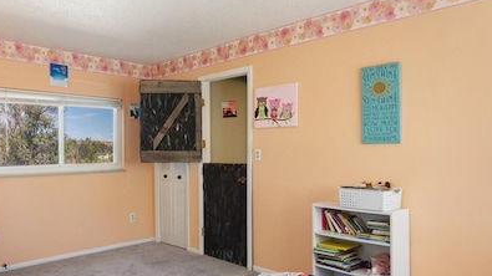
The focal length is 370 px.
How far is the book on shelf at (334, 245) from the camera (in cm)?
291.8
